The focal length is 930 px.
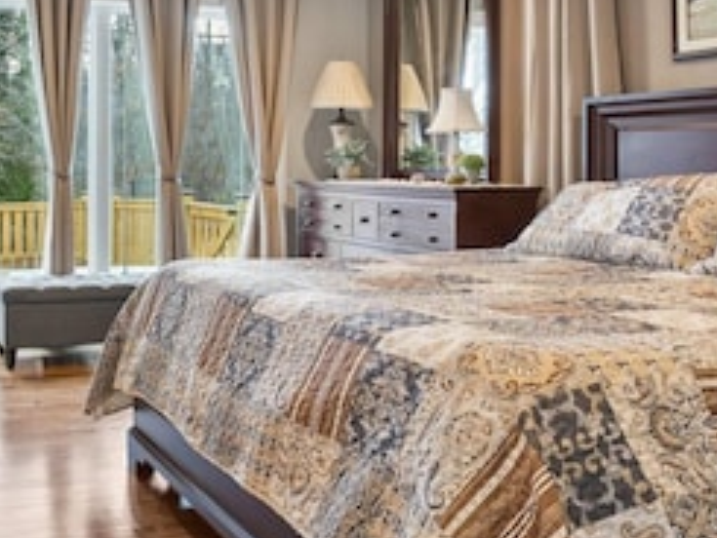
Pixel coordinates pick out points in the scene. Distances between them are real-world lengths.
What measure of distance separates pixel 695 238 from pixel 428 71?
2.69m

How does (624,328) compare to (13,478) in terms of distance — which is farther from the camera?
(13,478)

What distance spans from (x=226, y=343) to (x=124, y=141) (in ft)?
11.5

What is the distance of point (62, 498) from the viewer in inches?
118

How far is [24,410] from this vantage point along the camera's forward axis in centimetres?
400

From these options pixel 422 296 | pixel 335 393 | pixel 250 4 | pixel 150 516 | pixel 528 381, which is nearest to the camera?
pixel 528 381

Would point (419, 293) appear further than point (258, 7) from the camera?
No

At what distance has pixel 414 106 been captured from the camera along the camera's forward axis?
5727 millimetres

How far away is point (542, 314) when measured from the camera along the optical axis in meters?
2.18

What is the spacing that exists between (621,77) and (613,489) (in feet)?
10.3

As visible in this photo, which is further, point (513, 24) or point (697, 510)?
point (513, 24)

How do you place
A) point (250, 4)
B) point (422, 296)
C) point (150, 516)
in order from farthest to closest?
point (250, 4)
point (150, 516)
point (422, 296)

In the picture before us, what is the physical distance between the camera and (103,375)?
3.17 metres

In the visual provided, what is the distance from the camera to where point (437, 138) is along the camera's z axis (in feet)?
17.9

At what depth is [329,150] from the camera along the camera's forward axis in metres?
6.27

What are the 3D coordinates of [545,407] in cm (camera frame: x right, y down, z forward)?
(28, 21, 158)

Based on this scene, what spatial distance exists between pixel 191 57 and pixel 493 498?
455 cm

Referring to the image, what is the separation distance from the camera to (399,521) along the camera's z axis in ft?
5.64

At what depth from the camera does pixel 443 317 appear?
2.09 metres

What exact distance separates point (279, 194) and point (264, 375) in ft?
12.7

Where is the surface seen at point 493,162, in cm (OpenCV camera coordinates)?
(68, -57, 502)

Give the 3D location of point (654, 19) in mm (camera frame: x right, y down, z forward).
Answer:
(1257, -1101, 4224)

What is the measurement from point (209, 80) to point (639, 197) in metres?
3.23
